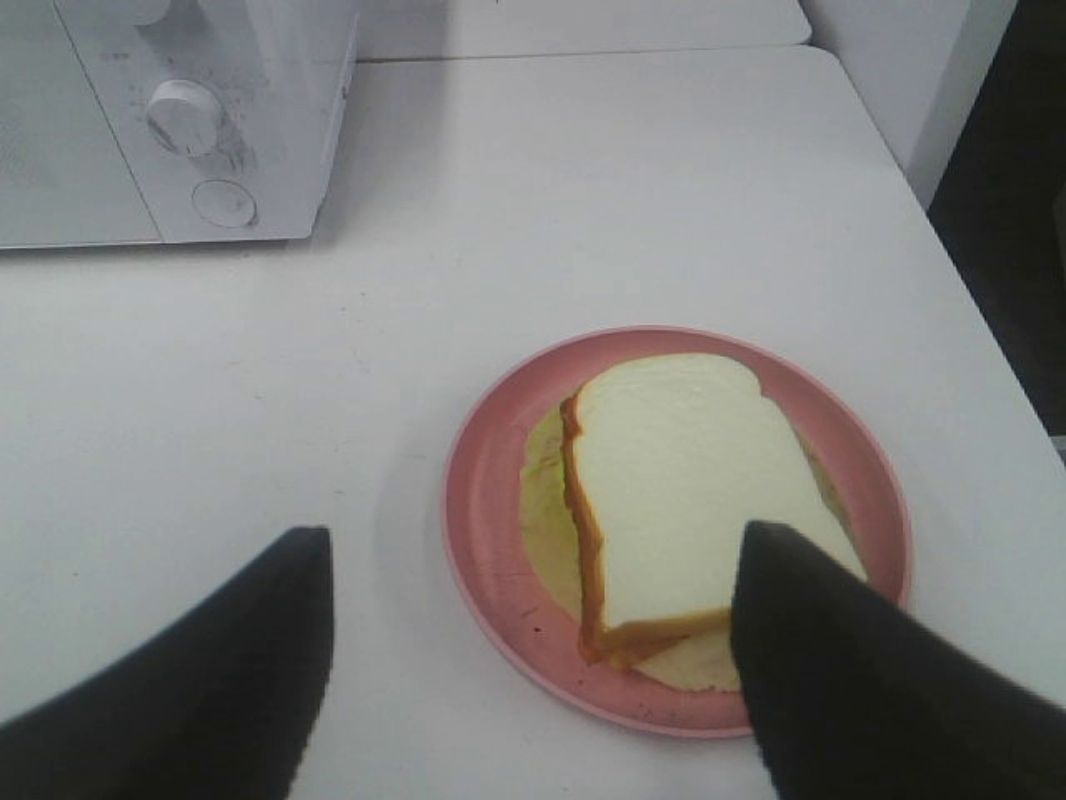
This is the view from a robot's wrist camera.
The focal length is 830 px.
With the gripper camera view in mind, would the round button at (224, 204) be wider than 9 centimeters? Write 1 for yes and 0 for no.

0

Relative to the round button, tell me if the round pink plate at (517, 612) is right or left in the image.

right

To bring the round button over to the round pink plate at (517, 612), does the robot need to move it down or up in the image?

down

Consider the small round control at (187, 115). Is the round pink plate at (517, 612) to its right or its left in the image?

right

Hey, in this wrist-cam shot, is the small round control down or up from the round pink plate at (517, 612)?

up

